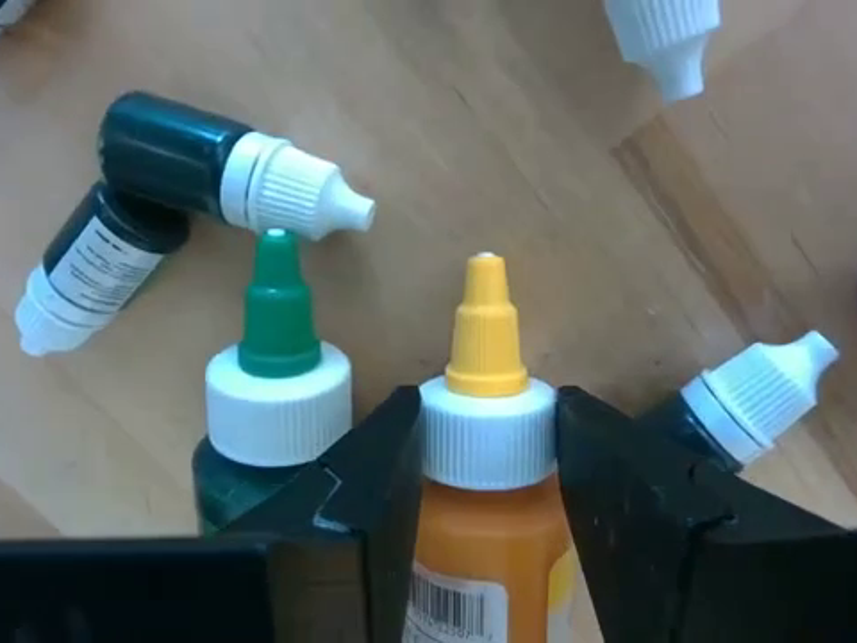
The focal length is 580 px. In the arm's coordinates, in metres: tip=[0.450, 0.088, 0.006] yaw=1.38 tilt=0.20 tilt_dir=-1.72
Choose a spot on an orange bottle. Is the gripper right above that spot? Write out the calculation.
Orange bottle: pixel (493, 570)
Where the gripper would land: (503, 419)
Offset right in the picture ~ 0.002 m
Offset up in the picture ~ -0.015 m
Picture right, in the arm's axes = (cos(yaw), sin(yaw)) = (cos(1.38), sin(1.38)) = (0.190, 0.982)
Picture up, in the arm's axes = (-sin(yaw), cos(yaw)) = (-0.982, 0.190)
Move = offset right * picture right + offset up * picture up = 0.002 * (0.190, 0.982) + (-0.015) * (-0.982, 0.190) = (0.015, -0.001) m
Target = tip + move = (0.450, 0.088) + (0.015, -0.001) = (0.465, 0.087) m
Distance to move = sqrt(0.015**2 + (-0.001)**2) = 0.015 m
Lined up (within 0.02 m)? 0.015 < 0.02, so yes
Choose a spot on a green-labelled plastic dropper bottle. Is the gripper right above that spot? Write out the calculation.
Green-labelled plastic dropper bottle: pixel (279, 377)
Where the gripper would land: (503, 419)
Offset right in the picture ~ -0.036 m
Offset up in the picture ~ 0.011 m
Picture right, in the arm's axes = (cos(yaw), sin(yaw)) = (cos(1.38), sin(1.38)) = (0.190, 0.982)
Picture up, in the arm's axes = (-sin(yaw), cos(yaw)) = (-0.982, 0.190)
Move = offset right * picture right + offset up * picture up = -0.036 * (0.190, 0.982) + 0.011 * (-0.982, 0.190) = (-0.018, -0.033) m
Target = tip + move = (0.450, 0.088) + (-0.018, -0.033) = (0.432, 0.055) m
Distance to move = sqrt((-0.018)**2 + (-0.033)**2) = 0.038 m
Lined up (within 0.02 m)? 0.038 >= 0.02, so no
